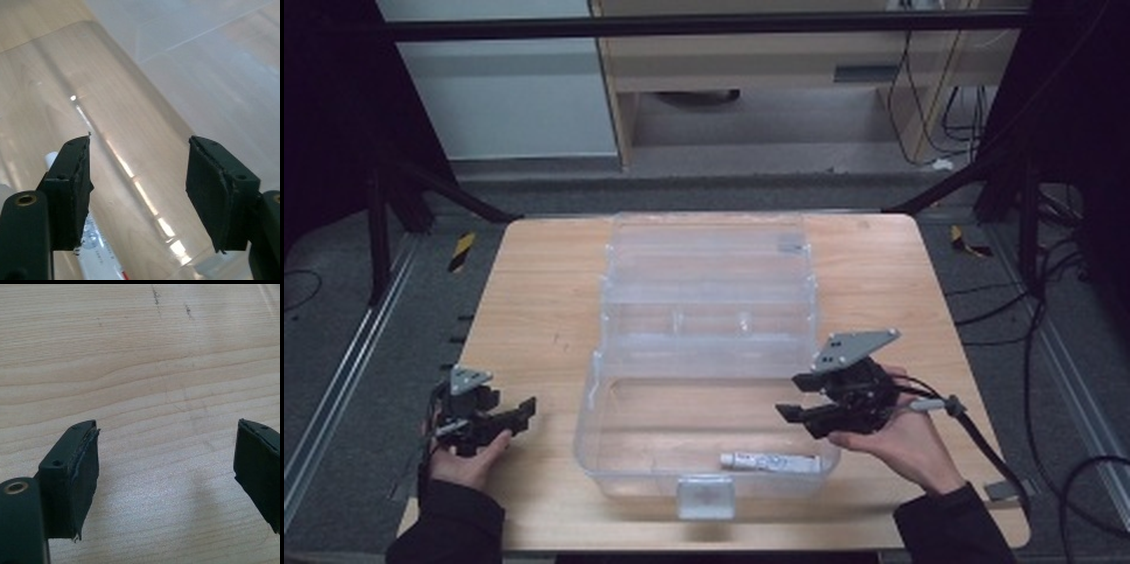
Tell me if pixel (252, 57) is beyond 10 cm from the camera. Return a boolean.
true

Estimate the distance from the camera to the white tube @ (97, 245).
19.5 cm

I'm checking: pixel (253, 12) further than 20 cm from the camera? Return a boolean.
true

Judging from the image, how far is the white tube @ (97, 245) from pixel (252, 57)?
27.3 cm

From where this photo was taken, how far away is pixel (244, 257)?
20.9 cm

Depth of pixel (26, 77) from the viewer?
28.1 cm

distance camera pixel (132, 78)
28.9 cm

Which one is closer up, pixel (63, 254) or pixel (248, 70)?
pixel (63, 254)

